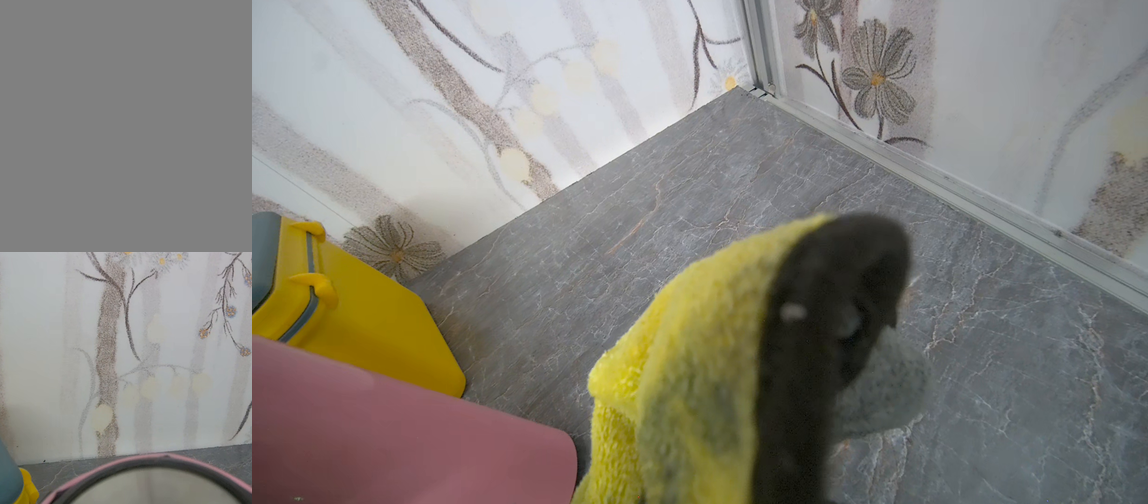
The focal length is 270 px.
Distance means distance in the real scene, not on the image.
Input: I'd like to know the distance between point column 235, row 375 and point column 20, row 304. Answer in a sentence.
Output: It comes to 0.375 metres.
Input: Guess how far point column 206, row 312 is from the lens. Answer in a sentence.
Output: That's 0.431 metres.
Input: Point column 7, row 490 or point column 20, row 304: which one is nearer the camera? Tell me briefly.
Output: Looks like point column 7, row 490.
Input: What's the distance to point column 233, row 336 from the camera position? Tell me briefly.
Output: Approximately 0.453 metres.
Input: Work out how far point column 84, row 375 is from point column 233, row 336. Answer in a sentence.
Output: The distance is about 0.264 metres.
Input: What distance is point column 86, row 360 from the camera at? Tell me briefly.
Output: Roughly 0.425 metres from the viewpoint.
